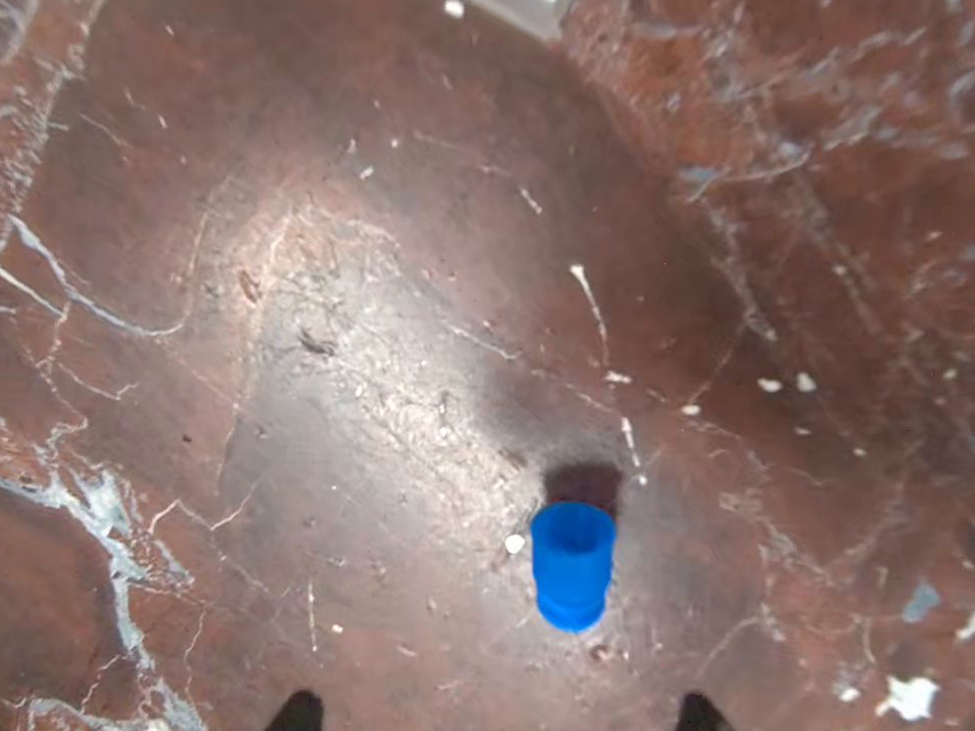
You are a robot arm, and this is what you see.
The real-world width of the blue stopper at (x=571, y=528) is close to 1.5 centimeters.
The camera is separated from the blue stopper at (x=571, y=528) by 13.3 centimeters.
